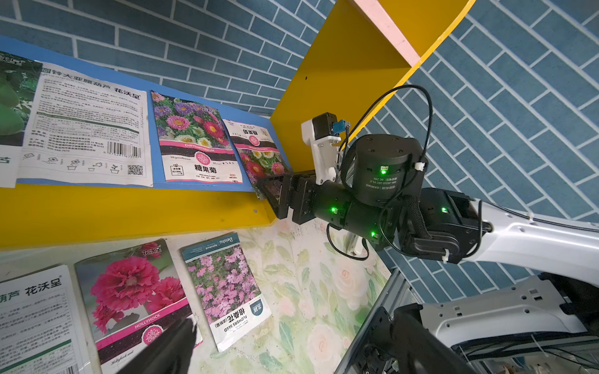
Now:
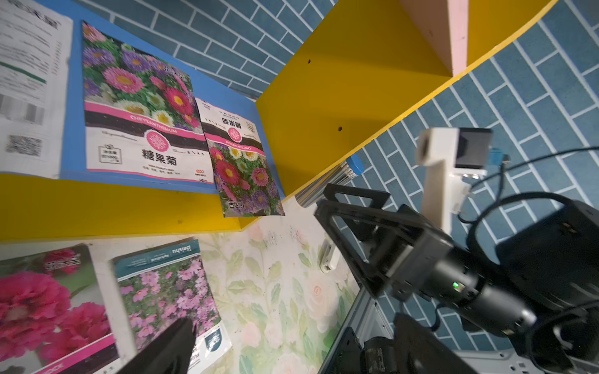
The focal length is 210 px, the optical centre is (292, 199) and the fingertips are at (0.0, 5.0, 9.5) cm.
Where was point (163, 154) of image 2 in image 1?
[207, 166]
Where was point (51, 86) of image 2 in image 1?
[141, 134]
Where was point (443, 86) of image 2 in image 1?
[403, 79]
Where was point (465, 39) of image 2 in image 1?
[406, 41]
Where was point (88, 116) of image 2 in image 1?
[162, 148]
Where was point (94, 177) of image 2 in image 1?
[170, 185]
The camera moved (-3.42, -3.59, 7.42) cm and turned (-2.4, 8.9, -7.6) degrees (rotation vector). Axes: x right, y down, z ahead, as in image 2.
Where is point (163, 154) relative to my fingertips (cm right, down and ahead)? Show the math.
Same point in image 1: (207, 166)
Lens distortion: small
Without the rotation = (207, 166) rotated by (2.4, -8.9, 7.6) degrees = (172, 140)
Disparity in y = 140 - 154 = -14 px
Pixels from centre = 140 - 199 = -59 px
Depth = (focal length * move down - pixels from centre * move ahead) / disparity = (210 * (-3.59) - (-59) * 7.42) / (-14) = (-753.9 - (-437.78)) / (-14) = -316.12 / (-14) = 22.6 cm
Right of the camera = (x - centre x) * depth / focal length = (163 - 292) * 22.6 / 210 = -13.9 cm
Down from the camera = (y - centre y) * depth / focal length = (154 - 199) * 22.6 / 210 = -4.8 cm
Offset = (right, down, depth) - fingertips = (-13.9, -4.8, 22.6) - (0.0, 5.0, 9.5) = (-13.9, -9.8, 13.1) cm
Would closing now pinch that exact spot? no
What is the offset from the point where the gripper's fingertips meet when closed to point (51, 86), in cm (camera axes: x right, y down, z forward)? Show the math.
Same point in image 1: (141, 134)
Lens distortion: small
Without the rotation = (141, 134) rotated by (2.4, -8.9, 7.6) degrees = (94, 90)
Disparity in x = 94 - 51 = 43 px
Pixels from centre = 94 - 292 = -198 px
Depth = (focal length * move right - pixels from centre * move ahead) / disparity = (210 * (-3.42) - (-198) * 7.42) / 43 = (-718.2 - (-1469.16)) / 43 = 750.96 / 43 = 17.5 cm
Right of the camera: about -20.1 cm
Down from the camera: about -9.0 cm
Offset = (right, down, depth) - fingertips = (-20.1, -9.0, 17.5) - (0.0, 5.0, 9.5) = (-20.1, -14.0, 8.0) cm
Would closing now pinch that exact spot? no
